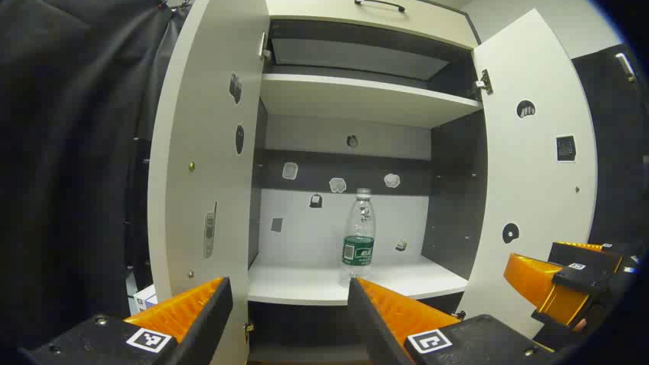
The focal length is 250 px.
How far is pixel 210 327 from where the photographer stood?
9.4 centimetres

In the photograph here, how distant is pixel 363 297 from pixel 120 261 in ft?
2.457

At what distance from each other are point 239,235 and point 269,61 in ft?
1.267

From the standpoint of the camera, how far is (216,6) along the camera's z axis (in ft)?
0.459

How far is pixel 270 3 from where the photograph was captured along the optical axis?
14.29 inches

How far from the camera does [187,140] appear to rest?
0.473 feet

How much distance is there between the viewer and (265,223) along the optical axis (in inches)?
24.93

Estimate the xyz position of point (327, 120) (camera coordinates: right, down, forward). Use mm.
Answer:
(12, -195, 655)

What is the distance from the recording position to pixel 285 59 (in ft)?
1.959

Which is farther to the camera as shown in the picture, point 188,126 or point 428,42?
point 428,42

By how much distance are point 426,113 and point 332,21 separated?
328mm

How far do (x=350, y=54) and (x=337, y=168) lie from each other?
349mm

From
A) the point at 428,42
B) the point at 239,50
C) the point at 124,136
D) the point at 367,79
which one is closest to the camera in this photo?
the point at 239,50

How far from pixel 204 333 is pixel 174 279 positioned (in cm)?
6.0

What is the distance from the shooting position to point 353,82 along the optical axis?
418mm

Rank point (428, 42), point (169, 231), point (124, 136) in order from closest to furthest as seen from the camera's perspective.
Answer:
point (169, 231) → point (428, 42) → point (124, 136)

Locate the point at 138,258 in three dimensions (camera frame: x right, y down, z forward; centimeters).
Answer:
(-56.2, 27.9, 56.4)

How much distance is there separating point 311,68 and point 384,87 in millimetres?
320

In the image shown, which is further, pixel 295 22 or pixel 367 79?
pixel 367 79

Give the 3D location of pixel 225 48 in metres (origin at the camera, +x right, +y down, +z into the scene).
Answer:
(-0.089, -0.145, 0.186)

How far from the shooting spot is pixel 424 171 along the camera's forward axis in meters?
0.691

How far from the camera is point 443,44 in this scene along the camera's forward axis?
42.7 centimetres
